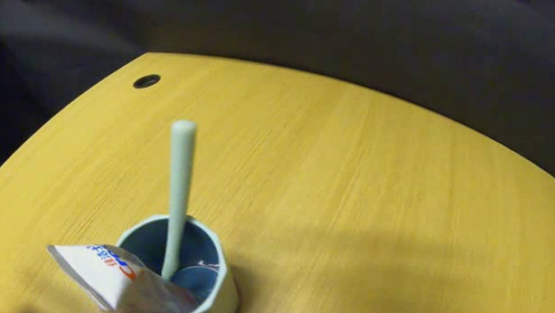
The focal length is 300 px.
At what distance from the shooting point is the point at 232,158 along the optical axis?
0.371 m

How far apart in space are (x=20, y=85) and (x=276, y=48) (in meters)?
0.820

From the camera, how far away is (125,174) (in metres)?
0.354

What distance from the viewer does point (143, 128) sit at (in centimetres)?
42.9

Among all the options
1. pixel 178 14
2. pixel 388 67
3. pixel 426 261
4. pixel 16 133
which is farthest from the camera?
pixel 16 133

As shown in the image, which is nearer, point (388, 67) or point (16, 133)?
point (388, 67)

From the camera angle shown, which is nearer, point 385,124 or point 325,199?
point 325,199

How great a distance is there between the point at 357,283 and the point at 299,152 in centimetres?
19.9

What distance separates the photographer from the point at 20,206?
31.5 centimetres

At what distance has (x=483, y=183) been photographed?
350 millimetres

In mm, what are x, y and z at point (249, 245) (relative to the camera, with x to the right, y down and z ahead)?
(-27, 101, 278)

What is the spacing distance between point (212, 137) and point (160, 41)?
38.5 centimetres

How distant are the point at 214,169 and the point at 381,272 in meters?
0.237

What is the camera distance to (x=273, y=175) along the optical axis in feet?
1.141

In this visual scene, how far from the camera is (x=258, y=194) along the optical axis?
32.6 cm

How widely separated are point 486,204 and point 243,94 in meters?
0.421

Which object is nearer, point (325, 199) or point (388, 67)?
point (325, 199)

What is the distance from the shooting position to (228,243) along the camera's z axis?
27.9cm

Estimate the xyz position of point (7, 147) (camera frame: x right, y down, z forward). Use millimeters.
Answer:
(-833, -116, 628)

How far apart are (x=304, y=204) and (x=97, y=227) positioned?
0.819 ft

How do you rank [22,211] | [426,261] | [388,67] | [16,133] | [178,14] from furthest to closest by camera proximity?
[16,133]
[178,14]
[388,67]
[22,211]
[426,261]

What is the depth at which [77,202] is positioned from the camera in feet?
1.050

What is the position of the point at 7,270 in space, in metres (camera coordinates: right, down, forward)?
(-0.366, 0.145, 0.234)
